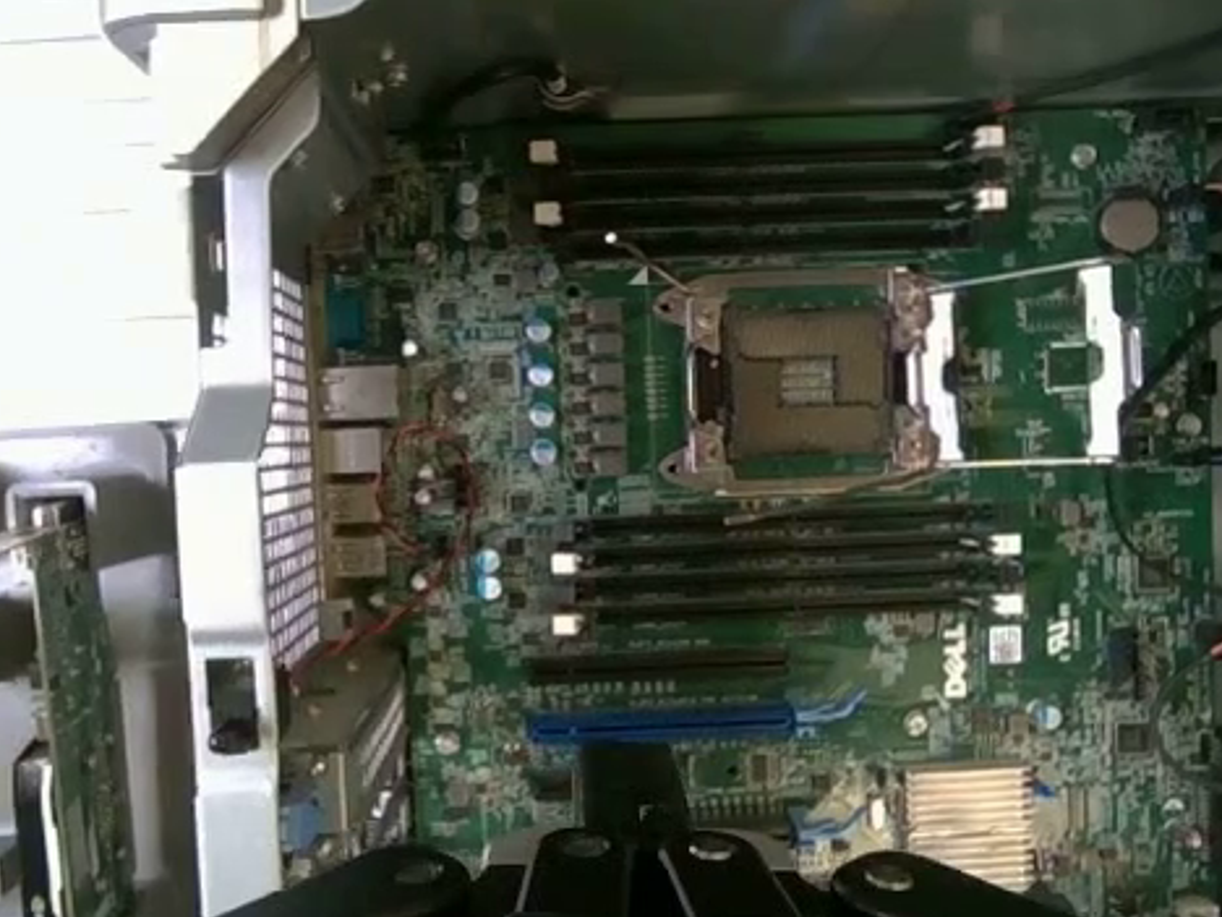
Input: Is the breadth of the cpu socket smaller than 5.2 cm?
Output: nope
